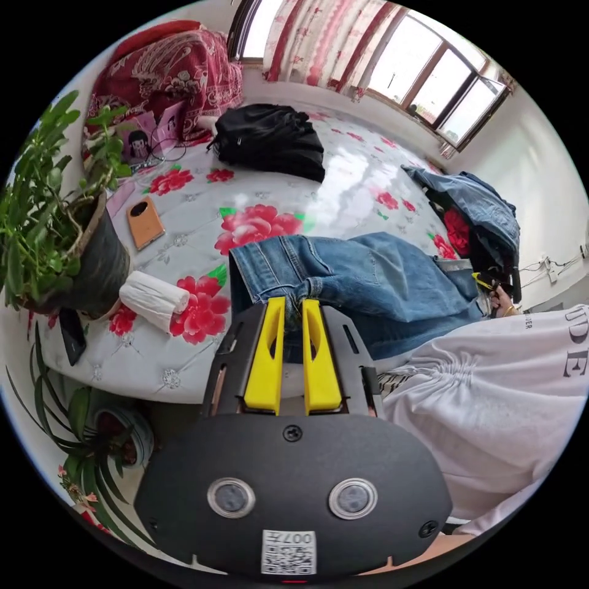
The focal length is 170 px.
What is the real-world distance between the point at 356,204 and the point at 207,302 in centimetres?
53.9

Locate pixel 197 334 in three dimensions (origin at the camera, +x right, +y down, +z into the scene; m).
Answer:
(-0.175, 0.061, 0.274)

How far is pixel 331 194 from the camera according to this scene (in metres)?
0.49

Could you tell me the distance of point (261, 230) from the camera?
14.86 inches

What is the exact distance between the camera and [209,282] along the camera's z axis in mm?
314

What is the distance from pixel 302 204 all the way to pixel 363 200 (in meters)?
0.26

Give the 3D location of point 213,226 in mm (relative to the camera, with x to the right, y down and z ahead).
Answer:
(-194, -172, 354)

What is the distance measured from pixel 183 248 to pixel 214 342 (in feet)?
0.72

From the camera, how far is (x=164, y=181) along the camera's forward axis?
367 millimetres

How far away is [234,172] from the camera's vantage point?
0.43m

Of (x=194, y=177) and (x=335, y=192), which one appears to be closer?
(x=194, y=177)

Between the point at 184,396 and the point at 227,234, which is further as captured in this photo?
the point at 227,234

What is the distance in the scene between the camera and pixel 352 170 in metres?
0.61

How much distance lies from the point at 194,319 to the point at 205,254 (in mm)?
140

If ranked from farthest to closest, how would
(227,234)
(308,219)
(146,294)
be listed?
(308,219), (227,234), (146,294)

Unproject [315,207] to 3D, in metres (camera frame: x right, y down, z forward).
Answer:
(0.055, -0.262, 0.449)

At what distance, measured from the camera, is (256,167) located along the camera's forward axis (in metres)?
0.45

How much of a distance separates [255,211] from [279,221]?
0.07m

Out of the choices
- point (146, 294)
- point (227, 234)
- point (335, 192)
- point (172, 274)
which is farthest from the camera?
point (335, 192)

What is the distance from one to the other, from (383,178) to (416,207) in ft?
0.70

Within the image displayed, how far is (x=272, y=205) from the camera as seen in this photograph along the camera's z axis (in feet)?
1.36

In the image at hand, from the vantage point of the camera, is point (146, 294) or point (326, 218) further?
point (326, 218)

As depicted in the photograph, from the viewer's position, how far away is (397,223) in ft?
1.76
